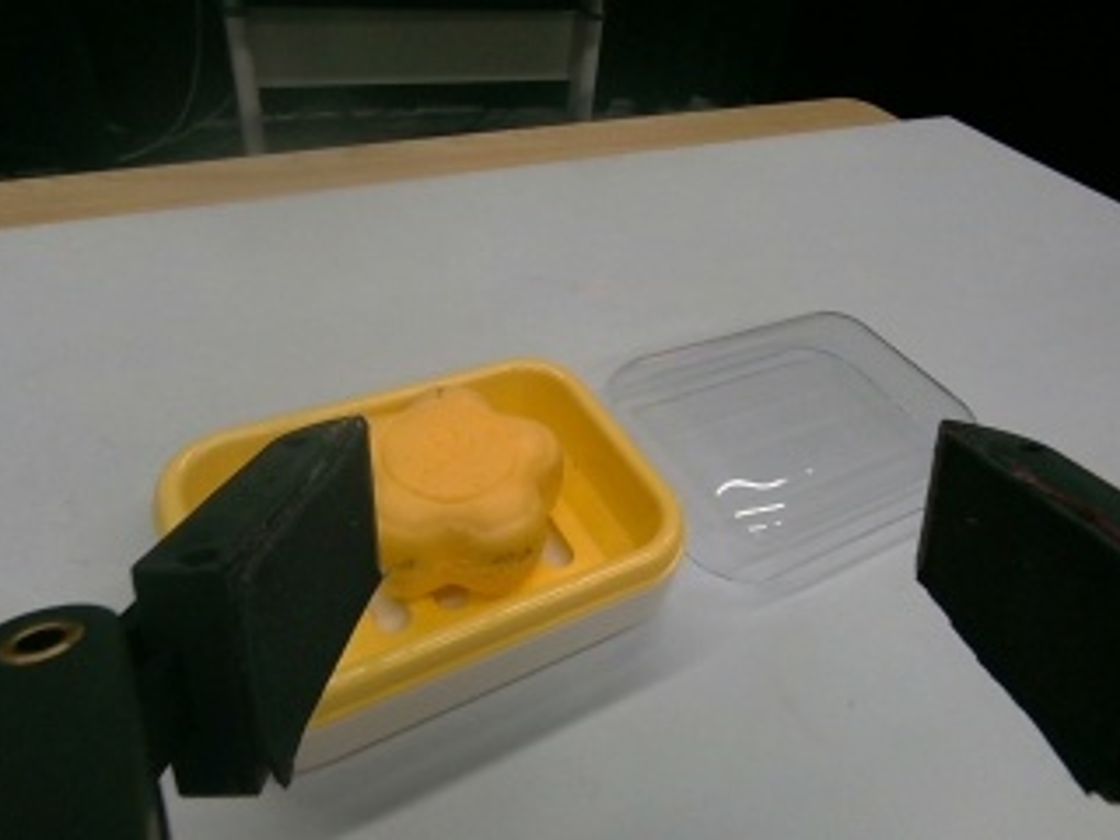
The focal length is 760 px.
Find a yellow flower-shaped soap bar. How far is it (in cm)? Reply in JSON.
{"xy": [467, 460], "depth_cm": 20.4}
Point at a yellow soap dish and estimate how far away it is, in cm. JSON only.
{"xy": [439, 645], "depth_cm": 17.4}
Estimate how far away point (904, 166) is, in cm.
52.2
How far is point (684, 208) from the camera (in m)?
0.430
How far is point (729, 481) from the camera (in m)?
0.275
